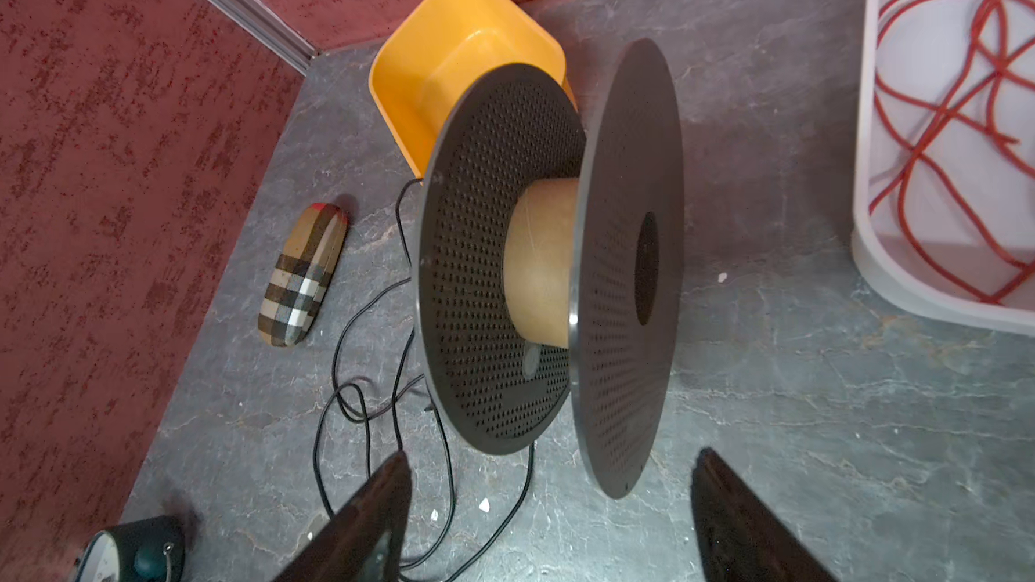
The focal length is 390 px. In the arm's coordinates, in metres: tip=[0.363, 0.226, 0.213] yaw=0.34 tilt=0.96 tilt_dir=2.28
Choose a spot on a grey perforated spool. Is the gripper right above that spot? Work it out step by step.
Grey perforated spool: at (472, 390)
Where the gripper would land: (607, 462)
Error right in the picture ≈ -0.050 m
Error up in the picture ≈ 0.023 m
Picture right, in the arm's axes = (cos(yaw), sin(yaw)) = (cos(0.34), sin(0.34)) = (0.943, 0.333)
Picture up, in the arm's axes = (-sin(yaw), cos(yaw)) = (-0.333, 0.943)
Move = error right * picture right + error up * picture up = -0.050 * (0.943, 0.333) + 0.023 * (-0.333, 0.943) = (-0.055, 0.005) m
Target = tip + move = (0.363, 0.226) + (-0.055, 0.005) = (0.308, 0.231) m
Distance to move = sqrt((-0.055)^2 + 0.005^2) = 0.055 m
Lined up (within 0.02 m)? 0.055 >= 0.02, so no
